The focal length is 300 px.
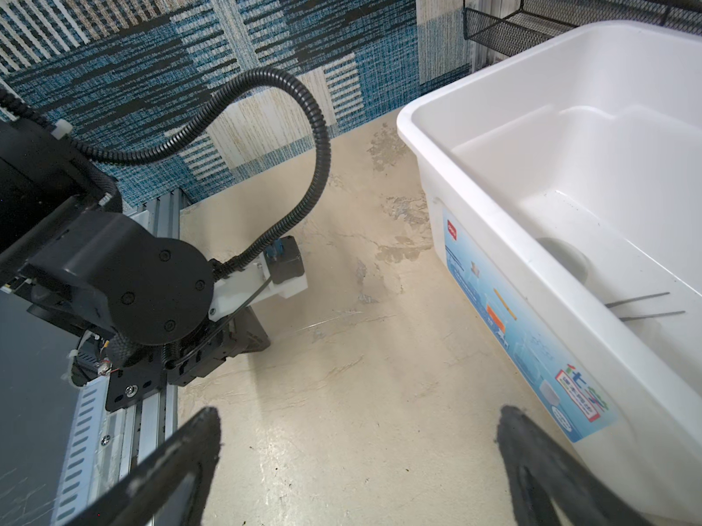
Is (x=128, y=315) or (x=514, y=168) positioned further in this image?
(x=514, y=168)

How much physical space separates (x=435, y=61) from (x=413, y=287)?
54.5 cm

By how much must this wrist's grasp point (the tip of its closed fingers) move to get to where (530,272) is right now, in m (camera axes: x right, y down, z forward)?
(0.092, -0.045, 0.056)

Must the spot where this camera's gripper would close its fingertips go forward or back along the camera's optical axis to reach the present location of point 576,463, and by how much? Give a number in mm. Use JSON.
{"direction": "back", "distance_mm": 26}

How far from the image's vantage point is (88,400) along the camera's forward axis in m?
0.380

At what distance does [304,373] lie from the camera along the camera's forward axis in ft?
1.089

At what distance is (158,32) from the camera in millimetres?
472

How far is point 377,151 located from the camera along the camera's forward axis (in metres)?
0.538

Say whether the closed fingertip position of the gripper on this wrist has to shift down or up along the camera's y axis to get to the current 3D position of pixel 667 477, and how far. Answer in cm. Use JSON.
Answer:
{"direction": "down", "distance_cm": 4.8}

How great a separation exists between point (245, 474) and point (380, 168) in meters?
0.434

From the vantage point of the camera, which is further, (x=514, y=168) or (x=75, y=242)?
(x=514, y=168)

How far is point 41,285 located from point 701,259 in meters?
0.490

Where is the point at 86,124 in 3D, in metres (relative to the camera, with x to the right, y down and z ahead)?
(-0.450, -0.222, 0.517)

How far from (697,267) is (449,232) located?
8.84 inches

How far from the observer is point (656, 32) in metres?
0.235

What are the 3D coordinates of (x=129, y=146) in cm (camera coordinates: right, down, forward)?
(-40.9, -20.3, 55.8)

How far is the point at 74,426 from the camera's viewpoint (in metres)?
0.364

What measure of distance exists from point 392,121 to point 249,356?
0.478 m

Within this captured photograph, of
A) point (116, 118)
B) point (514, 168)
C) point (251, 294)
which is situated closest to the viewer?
point (251, 294)

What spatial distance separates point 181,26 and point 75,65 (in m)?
0.170

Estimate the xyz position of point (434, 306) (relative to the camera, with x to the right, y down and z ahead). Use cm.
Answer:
(9.6, 4.7, 33.8)

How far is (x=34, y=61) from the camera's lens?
1.468ft

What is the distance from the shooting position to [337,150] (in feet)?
1.874

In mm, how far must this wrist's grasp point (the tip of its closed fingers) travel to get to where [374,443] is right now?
212

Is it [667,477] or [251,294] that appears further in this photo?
[251,294]

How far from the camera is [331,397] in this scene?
309 mm

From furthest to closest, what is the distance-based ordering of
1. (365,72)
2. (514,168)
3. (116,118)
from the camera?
(365,72) > (116,118) > (514,168)
